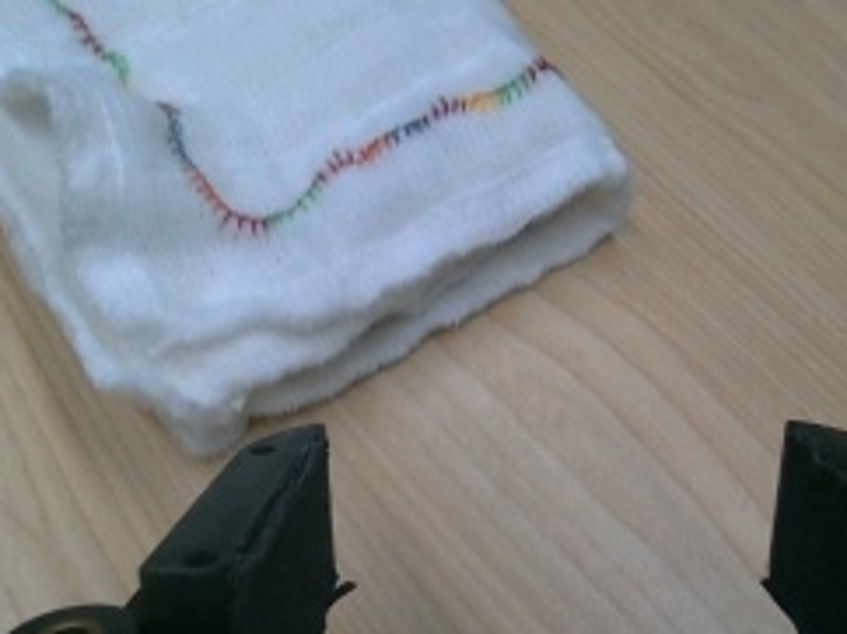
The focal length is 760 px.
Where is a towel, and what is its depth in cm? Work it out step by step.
Pixel: (274, 176)
Opposite edges: (5, 227), (617, 227)
Span in pixels = 617 - 5 = 612 px
Actual span ~ 14.4 cm
Distance = focal length * actual span / span in pixels = 760 * 14.4 / 612 = 17.9 cm
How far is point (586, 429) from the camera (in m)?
0.178
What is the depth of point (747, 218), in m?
0.218
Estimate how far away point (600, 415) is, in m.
0.180
